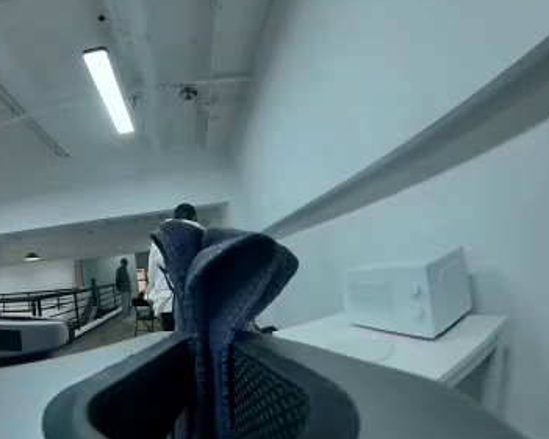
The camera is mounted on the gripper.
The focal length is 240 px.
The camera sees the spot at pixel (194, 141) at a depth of 392.5 cm.
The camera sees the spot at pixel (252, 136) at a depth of 285.8 cm.
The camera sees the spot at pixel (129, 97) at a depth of 224.7 cm.
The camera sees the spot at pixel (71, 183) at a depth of 305.8 cm.
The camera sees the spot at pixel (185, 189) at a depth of 375.0 cm.
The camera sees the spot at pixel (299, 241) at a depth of 257.5 cm.
